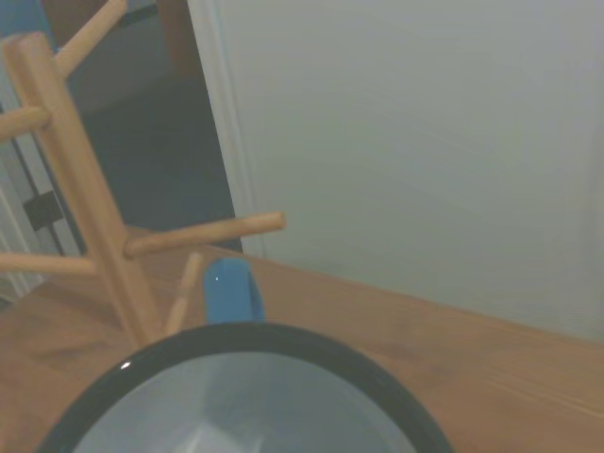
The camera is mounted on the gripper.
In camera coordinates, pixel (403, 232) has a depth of 90 centimetres.
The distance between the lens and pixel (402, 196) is 87 centimetres.
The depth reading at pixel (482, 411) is 44 centimetres.
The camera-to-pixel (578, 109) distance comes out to 67 centimetres.
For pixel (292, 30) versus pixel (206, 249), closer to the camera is pixel (206, 249).
